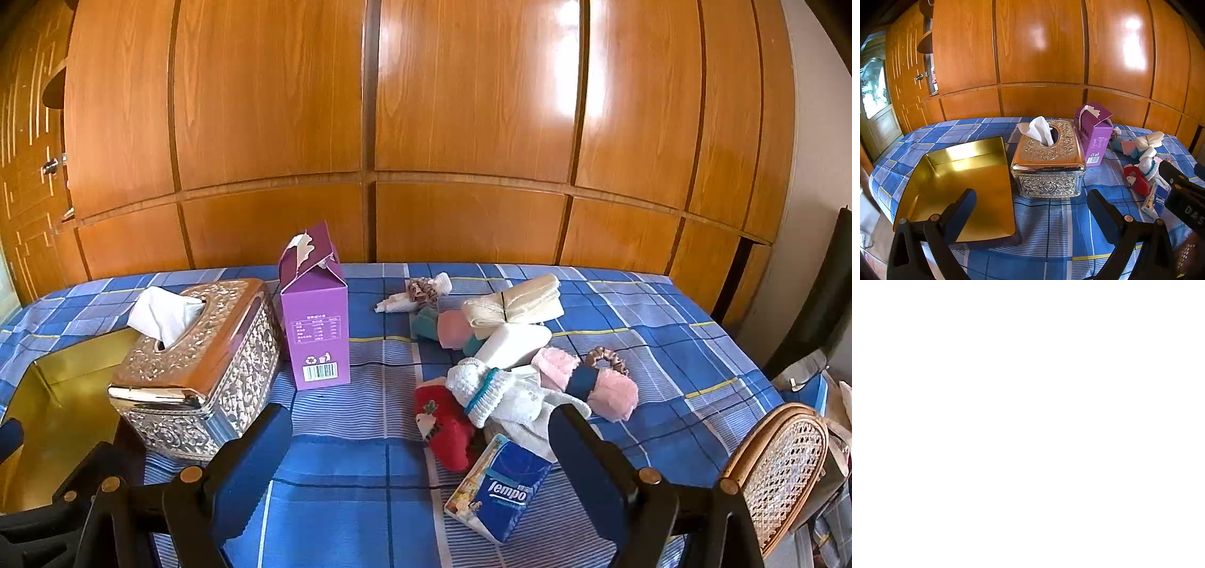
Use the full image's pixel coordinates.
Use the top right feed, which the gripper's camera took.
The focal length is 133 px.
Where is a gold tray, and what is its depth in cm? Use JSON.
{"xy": [964, 172], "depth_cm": 32.1}
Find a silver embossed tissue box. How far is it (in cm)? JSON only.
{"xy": [1047, 163], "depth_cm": 19.2}
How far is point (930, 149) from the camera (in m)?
0.430
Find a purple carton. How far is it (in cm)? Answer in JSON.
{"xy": [1095, 137], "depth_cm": 26.5}
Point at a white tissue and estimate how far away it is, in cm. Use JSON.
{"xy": [1039, 129], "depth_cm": 22.4}
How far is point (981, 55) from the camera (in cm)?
44.7
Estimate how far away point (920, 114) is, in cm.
105.8
